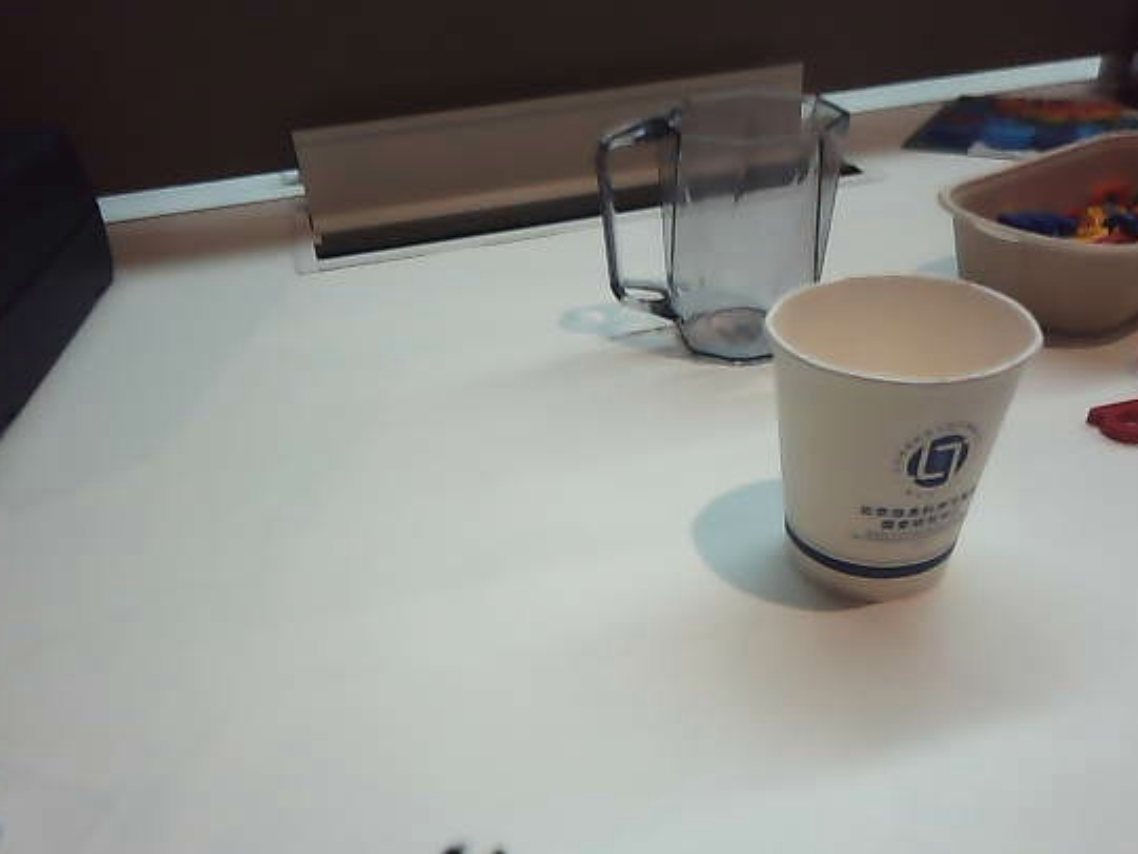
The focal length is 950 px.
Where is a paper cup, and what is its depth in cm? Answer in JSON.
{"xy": [903, 438], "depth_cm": 27.2}
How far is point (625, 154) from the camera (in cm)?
69.2
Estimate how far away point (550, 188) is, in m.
0.69
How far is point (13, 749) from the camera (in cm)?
28.5
